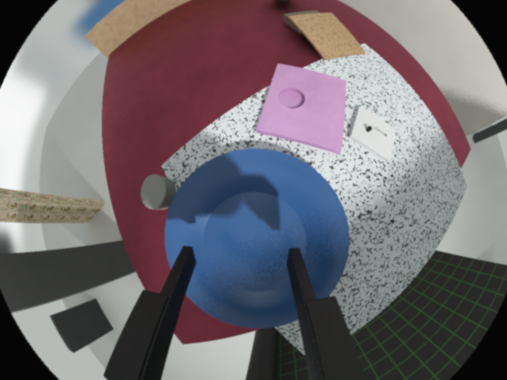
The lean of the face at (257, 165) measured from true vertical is 66°.
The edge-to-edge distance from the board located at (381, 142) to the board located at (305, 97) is 0.011 metres.
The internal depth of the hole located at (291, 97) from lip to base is 0.008 metres.
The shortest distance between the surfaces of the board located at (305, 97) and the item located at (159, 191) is 0.123 metres.
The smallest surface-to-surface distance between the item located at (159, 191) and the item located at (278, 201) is 0.010 metres.
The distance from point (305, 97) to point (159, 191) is 0.212 metres.
